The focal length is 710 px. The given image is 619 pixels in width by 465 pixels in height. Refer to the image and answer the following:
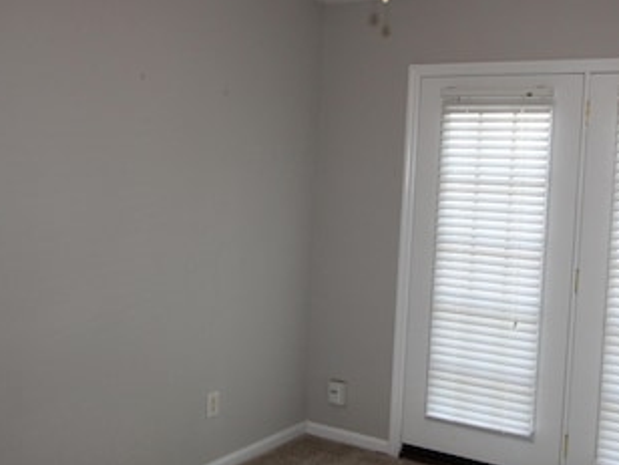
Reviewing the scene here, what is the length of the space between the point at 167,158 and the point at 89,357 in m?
0.91

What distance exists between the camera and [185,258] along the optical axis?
348 cm

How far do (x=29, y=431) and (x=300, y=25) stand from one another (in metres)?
2.39

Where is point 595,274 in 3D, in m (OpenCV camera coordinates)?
(1.37, 0.21, 3.28)

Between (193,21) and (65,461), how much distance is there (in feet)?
6.42

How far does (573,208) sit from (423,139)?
0.91 m

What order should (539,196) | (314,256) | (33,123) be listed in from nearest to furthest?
(33,123)
(539,196)
(314,256)

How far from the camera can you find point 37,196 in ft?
9.40

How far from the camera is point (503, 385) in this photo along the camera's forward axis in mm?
3594

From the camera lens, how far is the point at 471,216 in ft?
12.0

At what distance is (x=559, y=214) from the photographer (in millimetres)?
3361

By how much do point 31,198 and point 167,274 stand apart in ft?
2.46

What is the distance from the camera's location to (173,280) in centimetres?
344

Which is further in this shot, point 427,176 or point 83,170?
point 427,176

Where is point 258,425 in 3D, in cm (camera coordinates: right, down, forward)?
(-26, 104, 400)

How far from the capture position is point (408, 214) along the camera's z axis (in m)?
3.87

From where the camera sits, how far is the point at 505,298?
140 inches

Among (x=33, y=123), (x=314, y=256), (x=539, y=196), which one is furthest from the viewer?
(x=314, y=256)

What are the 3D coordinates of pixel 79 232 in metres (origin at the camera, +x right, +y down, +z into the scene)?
(-0.89, 0.00, 3.02)

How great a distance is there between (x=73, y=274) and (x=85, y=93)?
2.35 feet

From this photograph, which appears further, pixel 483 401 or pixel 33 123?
pixel 483 401

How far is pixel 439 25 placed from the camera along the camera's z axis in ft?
12.2
